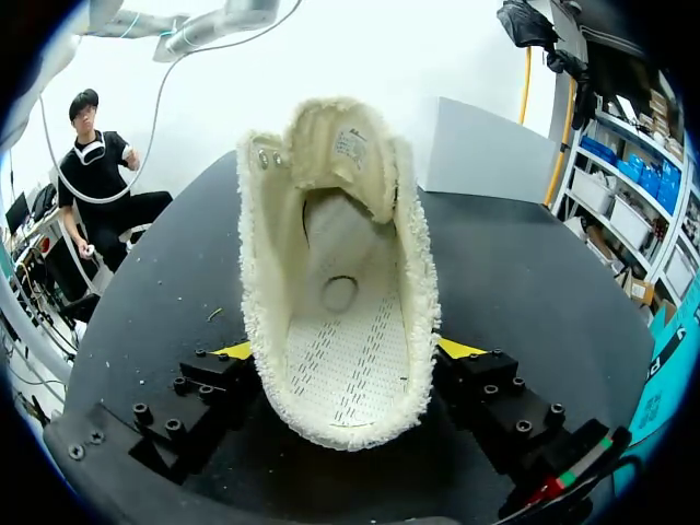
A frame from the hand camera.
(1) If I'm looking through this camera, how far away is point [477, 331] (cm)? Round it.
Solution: 13 cm.
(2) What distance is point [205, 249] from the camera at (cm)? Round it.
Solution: 18 cm.
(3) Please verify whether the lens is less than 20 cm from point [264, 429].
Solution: Yes.
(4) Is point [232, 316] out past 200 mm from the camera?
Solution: No.
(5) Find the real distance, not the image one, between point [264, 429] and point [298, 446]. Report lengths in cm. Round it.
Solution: 2 cm.
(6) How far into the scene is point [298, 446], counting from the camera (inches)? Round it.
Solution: 3 in.
